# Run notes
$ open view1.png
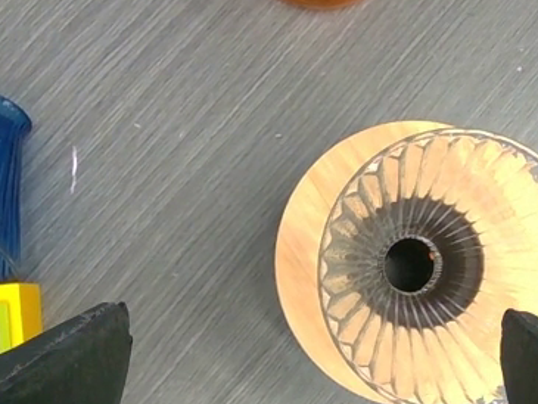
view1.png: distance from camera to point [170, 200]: 360 millimetres
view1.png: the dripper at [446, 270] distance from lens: 267 millimetres
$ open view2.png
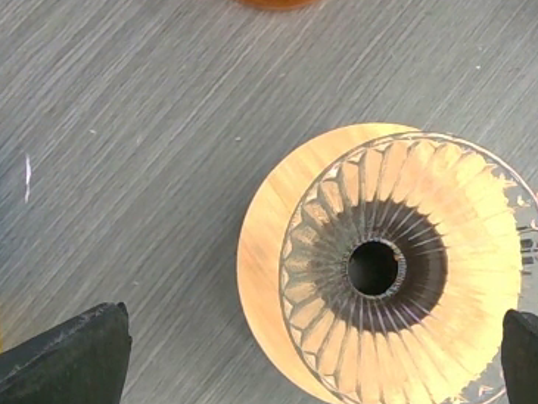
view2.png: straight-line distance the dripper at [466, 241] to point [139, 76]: 203 millimetres
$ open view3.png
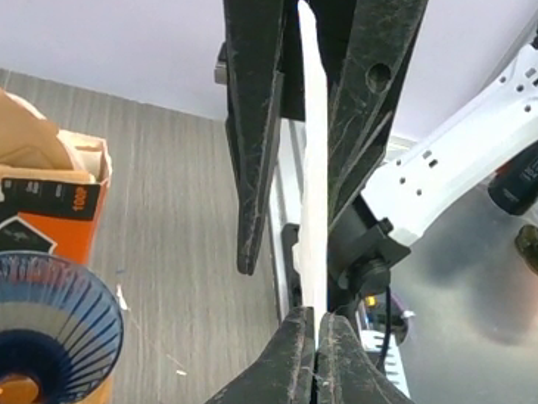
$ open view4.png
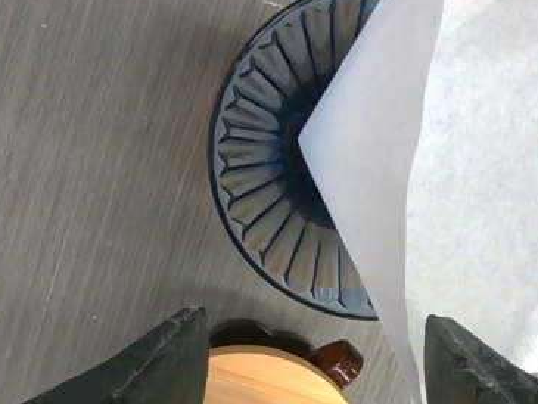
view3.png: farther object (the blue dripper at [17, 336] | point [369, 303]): point [369, 303]
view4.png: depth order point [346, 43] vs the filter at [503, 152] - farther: point [346, 43]
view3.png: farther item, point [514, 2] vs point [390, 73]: point [514, 2]
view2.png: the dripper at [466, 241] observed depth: 262 millimetres
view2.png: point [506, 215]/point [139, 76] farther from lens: point [139, 76]
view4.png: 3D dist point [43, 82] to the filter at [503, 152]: 284 millimetres
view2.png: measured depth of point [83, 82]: 361 millimetres
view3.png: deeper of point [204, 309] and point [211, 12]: point [211, 12]
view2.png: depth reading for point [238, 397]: 341 millimetres
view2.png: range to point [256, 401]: 341 millimetres
